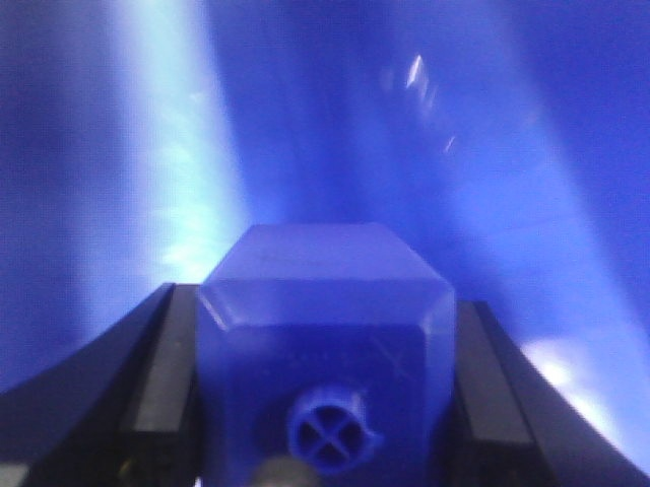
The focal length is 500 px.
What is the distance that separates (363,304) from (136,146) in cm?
23.7

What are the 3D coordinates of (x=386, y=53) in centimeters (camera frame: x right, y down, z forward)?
(4.3, -9.9, 29.7)

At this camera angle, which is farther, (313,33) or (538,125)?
(313,33)

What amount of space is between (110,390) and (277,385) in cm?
2.4

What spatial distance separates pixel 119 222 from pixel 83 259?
1.03 inches

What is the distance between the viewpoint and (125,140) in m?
0.285

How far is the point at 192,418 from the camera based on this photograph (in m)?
0.080

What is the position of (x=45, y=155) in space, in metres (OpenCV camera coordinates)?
(-0.151, -0.037, 0.283)

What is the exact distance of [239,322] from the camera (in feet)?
0.252

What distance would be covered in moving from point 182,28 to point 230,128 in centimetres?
7.3

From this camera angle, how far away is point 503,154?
0.276 metres

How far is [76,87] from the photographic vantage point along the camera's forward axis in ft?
0.966

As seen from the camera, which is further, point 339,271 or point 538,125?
point 538,125

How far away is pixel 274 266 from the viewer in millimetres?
91

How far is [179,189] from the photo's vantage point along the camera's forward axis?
0.276 metres

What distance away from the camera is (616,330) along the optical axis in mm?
247

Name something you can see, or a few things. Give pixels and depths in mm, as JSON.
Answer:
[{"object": "blue bin wall", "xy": [488, 152], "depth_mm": 278}]

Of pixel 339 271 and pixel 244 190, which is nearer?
pixel 339 271
